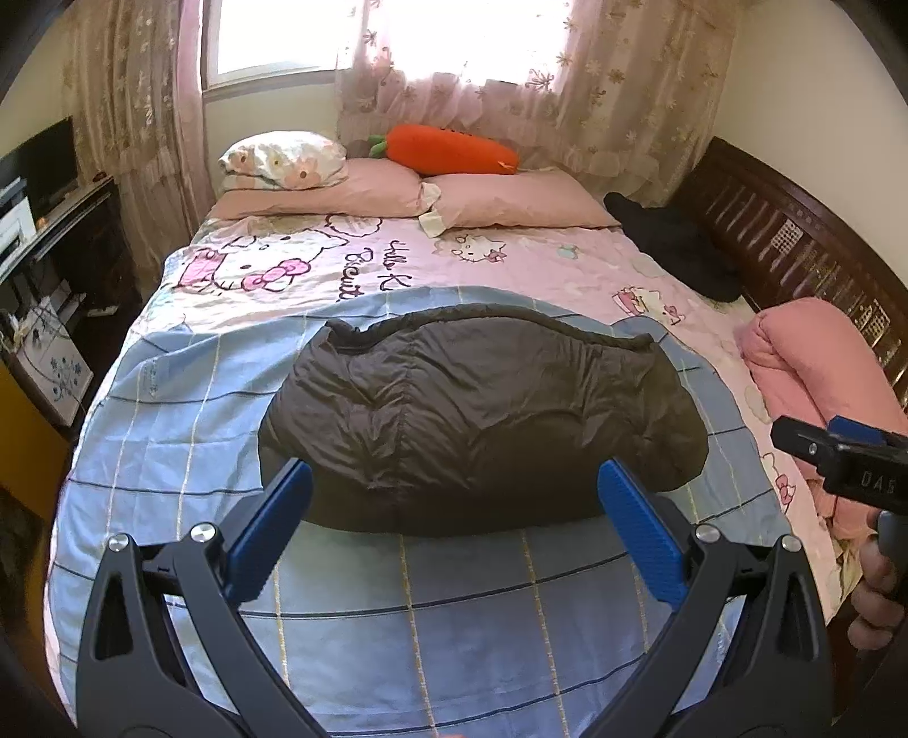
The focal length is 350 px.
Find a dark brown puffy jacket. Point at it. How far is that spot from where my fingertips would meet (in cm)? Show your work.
Where the fingertips would meet: at (452, 453), depth ≈ 13.1 cm
Dark brown puffy jacket: at (477, 409), depth ≈ 37.7 cm
Forward = object depth − fingertip depth = 37.7 − 13.1 = 24.6 cm
Right of the fingertips ≈ 2.6 cm
Down from the fingertips ≈ 1.6 cm
Total distance = √(forward² + right² + down²) = √(24.6² + 2.6² + 1.6²) = 24.8 cm
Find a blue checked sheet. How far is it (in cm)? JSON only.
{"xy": [188, 409], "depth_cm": 44.0}
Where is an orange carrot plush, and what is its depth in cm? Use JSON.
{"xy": [454, 149], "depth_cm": 104.5}
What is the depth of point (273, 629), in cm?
27.2
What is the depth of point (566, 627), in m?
0.326
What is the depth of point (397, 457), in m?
0.361
